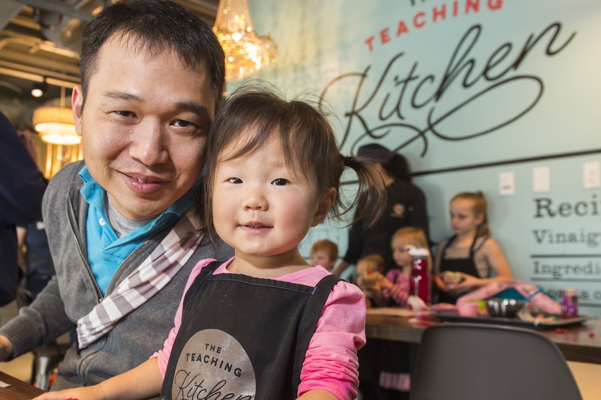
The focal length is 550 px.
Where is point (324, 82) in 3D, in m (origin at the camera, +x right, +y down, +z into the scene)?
(0.21, -1.08, 5.23)

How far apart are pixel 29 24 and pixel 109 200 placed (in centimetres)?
738

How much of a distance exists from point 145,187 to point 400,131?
382 centimetres

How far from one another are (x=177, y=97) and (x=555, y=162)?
3.40 meters

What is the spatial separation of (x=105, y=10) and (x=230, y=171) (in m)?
0.46

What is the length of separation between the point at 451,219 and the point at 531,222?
53cm

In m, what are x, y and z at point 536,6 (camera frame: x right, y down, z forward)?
(1.59, -1.31, 3.99)

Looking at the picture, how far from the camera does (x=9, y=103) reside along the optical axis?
10.6 metres

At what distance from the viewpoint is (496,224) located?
410 centimetres

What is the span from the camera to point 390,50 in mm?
4753

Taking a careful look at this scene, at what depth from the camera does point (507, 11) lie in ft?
13.5

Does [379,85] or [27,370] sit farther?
[379,85]

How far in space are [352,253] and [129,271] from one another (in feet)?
10.9

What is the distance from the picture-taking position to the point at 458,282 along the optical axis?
11.7 ft

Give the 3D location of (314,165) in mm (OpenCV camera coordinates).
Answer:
(23, -62, 1006)

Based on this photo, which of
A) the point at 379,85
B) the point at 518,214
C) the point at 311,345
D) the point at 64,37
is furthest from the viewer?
the point at 64,37

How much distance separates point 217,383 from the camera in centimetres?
88

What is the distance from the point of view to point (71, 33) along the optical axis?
5.73 metres

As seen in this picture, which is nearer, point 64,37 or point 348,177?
point 348,177

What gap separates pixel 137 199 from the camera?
1071mm

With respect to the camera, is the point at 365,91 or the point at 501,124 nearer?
the point at 501,124

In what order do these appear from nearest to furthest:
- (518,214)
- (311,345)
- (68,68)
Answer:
1. (311,345)
2. (518,214)
3. (68,68)

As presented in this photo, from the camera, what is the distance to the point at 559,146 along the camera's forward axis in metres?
3.82
